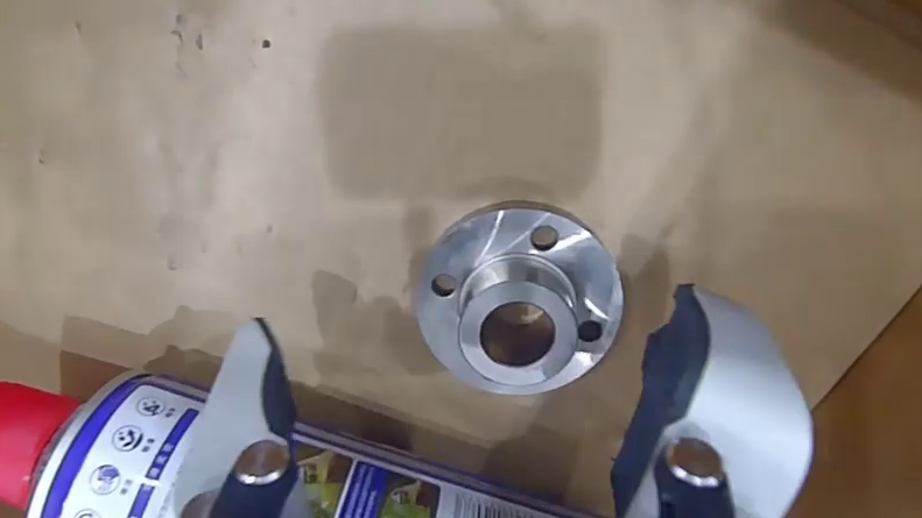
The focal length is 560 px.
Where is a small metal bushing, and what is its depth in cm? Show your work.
Location: (516, 302)
Endpoints: (427, 260), (613, 340)
Apparent span = √((613 - 427)² + (340 - 260)²) = 202 px
True span ≈ 5.5 cm
Depth = focal length × true span / apparent span = 560 × 5.5 / 202 = 15.2 cm
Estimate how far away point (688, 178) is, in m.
0.138
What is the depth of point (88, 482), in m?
0.128
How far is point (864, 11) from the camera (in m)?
0.118
